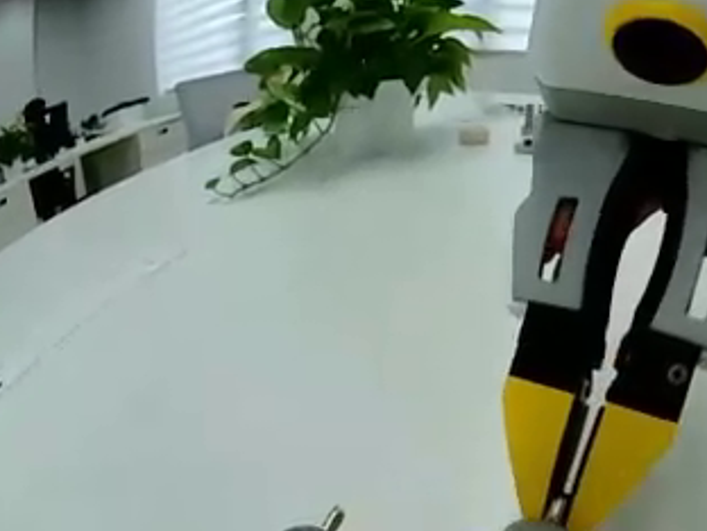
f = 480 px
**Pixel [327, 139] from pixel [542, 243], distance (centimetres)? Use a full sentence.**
Between pixel [327, 139] and pixel [542, 243], the distance is 72.5 cm.

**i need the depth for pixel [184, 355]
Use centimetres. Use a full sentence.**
From the viewpoint of this photo, pixel [184, 355] is 32.9 cm away.

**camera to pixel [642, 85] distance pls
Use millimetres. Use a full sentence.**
The depth of pixel [642, 85] is 96 mm.

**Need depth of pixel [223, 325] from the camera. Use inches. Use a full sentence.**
The range from the camera to pixel [223, 325] is 14.1 in.

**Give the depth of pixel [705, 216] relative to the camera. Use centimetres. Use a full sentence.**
Measured from the camera, pixel [705, 216] is 10.6 cm away.

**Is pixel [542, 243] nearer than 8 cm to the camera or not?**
no

